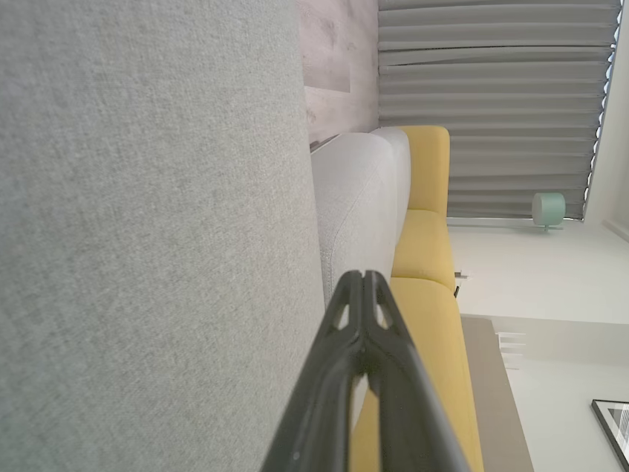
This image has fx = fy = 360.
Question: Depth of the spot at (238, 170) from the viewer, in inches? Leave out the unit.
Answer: 8.4

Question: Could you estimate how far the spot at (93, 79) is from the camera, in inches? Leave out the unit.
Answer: 5.0

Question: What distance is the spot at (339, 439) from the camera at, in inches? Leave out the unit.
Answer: 2.4

